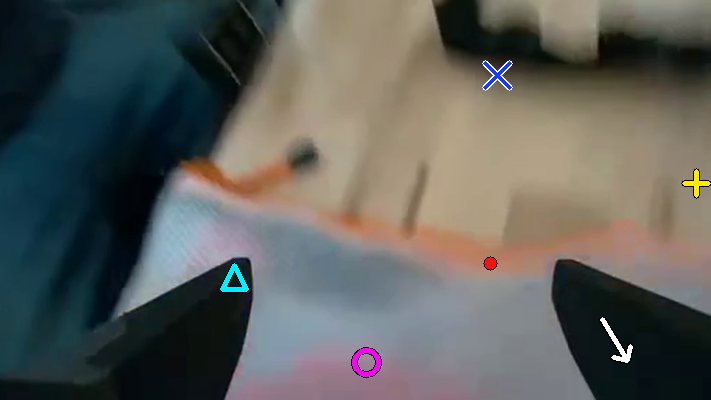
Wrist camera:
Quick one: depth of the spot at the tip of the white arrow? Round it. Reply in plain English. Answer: The camera's distance to the spot at the tip of the white arrow comes out to 8cm.
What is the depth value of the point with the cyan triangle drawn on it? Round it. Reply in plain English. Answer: From where the picture was taken, the point with the cyan triangle drawn on it is about 9cm away.
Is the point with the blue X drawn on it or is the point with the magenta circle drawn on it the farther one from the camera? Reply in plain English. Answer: Between the point with the blue X drawn on it and the point with the magenta circle drawn on it, the object deeper in the scene is the point with the blue X drawn on it.
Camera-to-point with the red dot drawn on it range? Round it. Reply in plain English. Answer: The picture puts the point with the red dot drawn on it at a depth of 21cm.
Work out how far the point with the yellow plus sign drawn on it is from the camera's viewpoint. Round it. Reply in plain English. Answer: The point with the yellow plus sign drawn on it sits 19cm from the camera.
